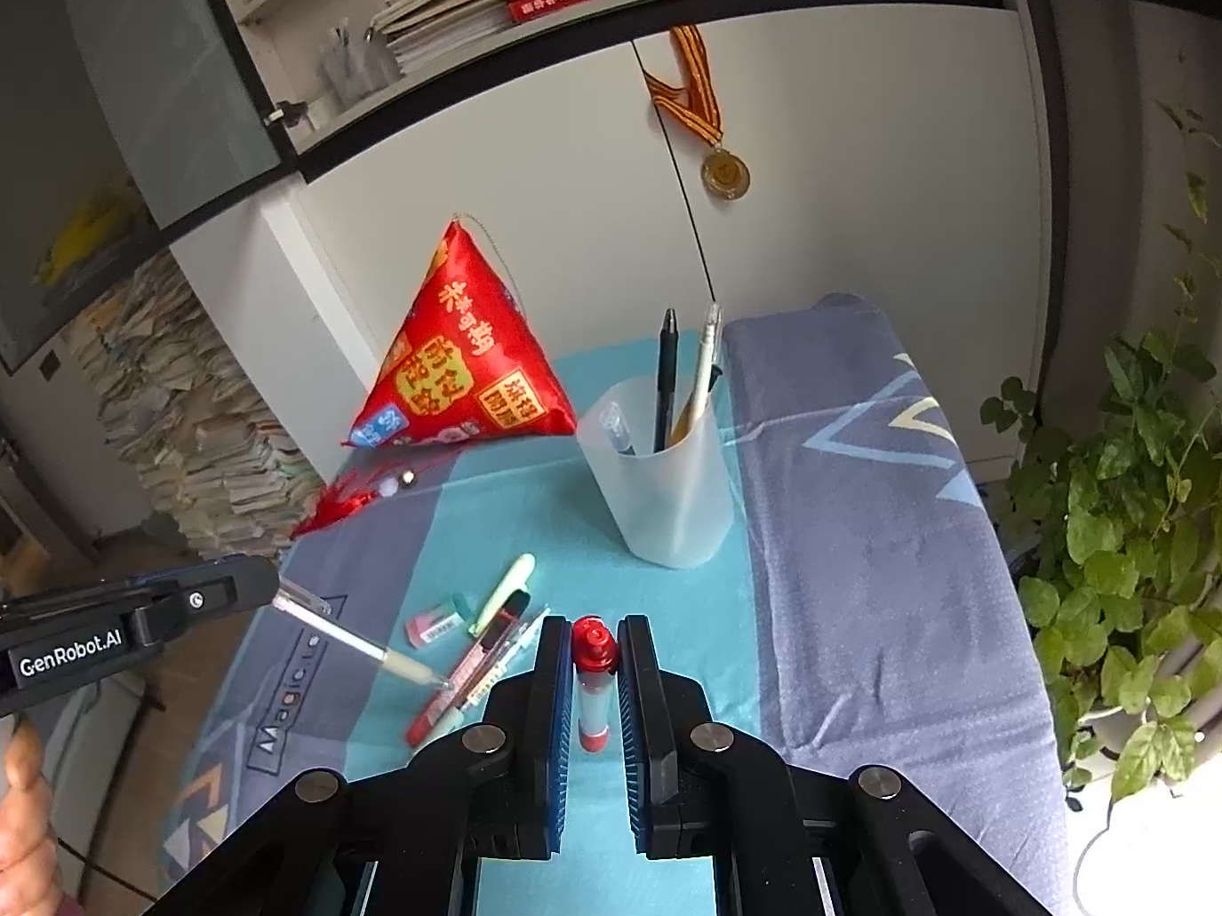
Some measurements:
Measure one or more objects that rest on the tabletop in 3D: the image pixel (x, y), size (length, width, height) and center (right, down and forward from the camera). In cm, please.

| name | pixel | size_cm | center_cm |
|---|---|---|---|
| translucent plastic pen cup | [672, 507] | [7.7, 6.6, 9.2] | [2.5, 1.5, 32.2] |

